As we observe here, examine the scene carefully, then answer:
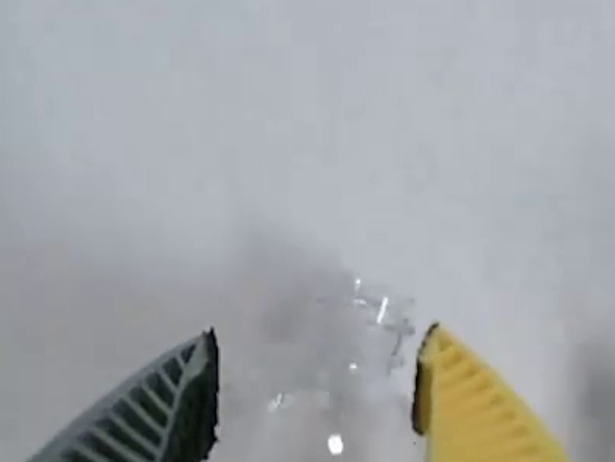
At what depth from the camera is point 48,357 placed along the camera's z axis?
0.495ft

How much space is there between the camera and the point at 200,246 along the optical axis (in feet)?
0.488

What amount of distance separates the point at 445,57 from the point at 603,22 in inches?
1.24

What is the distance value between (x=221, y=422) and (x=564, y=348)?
2.89 inches

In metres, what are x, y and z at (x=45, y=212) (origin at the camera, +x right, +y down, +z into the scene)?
(-0.058, -0.004, 0.150)

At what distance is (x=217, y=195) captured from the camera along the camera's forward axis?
5.84 inches

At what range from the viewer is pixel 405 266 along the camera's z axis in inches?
5.78

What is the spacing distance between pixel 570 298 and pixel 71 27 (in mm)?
120

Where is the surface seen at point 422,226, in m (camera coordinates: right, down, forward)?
(0.024, -0.001, 0.147)

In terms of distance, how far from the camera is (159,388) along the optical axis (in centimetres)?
11.3

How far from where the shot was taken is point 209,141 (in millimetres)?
148

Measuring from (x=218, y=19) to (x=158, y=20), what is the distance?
0.013 m

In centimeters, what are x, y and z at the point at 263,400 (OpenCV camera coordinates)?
(-0.9, 3.7, 14.9)

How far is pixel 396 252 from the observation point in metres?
0.147

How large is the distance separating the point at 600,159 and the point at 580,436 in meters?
0.057

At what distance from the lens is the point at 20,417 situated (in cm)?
15.1

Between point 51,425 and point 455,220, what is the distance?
98mm

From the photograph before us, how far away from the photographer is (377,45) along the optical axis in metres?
0.147
